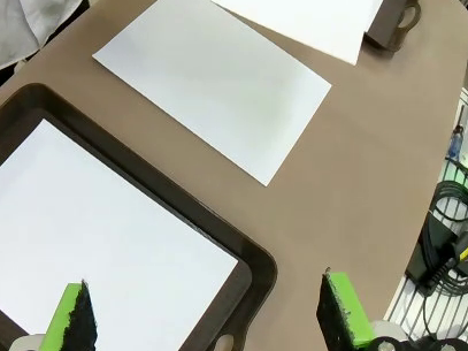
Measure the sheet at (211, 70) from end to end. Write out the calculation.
Actual size ≈ 29.2 cm
Edge pixels: (139, 17), (299, 136)
Size in pixels = √((299 − 139)² + (136 − 17)²) = 199 px
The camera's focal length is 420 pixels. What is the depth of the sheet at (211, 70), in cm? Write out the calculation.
Depth = focal length × actual size ÷ size in pixels = 420 × 29.2 ÷ 199 = 61.6 cm
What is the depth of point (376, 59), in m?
0.66
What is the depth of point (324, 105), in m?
0.60
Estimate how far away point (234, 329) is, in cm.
43.9
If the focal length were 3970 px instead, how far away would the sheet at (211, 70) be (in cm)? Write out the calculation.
Depth = focal length × actual size ÷ size in pixels = 3970 × 29.2 ÷ 199 = 582.5 cm
